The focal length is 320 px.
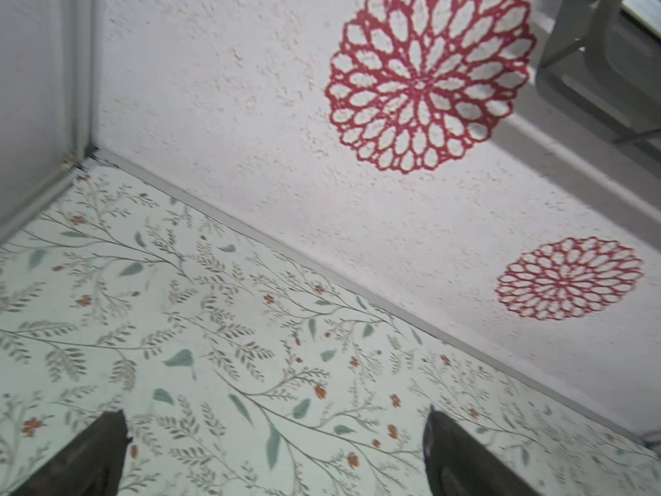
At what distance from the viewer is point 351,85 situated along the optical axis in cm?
38.3

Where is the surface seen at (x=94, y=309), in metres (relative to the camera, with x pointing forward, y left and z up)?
(0.293, 0.248, -0.061)

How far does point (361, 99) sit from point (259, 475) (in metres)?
0.401

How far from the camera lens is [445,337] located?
595 millimetres

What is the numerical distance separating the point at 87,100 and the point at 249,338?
14.87 inches

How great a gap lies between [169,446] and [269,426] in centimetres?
10.3

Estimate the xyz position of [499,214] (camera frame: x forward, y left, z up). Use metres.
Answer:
(0.485, -0.225, 0.043)

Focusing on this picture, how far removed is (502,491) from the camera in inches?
2.76

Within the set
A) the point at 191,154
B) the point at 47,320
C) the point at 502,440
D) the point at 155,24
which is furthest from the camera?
the point at 502,440

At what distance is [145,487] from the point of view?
0.802 feet

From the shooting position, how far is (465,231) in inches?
19.96

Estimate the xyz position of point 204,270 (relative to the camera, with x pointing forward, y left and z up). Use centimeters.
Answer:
(39.8, 17.0, -2.8)

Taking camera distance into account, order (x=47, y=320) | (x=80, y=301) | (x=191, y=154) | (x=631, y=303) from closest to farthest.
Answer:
1. (x=47, y=320)
2. (x=80, y=301)
3. (x=191, y=154)
4. (x=631, y=303)

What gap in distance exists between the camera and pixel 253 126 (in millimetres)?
417

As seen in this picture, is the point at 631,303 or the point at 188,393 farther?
the point at 631,303

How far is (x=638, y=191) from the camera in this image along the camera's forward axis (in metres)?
0.451

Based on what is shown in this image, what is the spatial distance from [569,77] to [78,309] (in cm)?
47.9

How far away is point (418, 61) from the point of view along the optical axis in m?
0.366

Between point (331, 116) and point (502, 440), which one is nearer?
point (331, 116)

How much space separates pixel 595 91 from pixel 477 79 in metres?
0.115

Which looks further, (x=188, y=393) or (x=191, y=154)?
(x=191, y=154)

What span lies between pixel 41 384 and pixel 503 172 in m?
0.549

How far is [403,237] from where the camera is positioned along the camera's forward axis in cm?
52.0
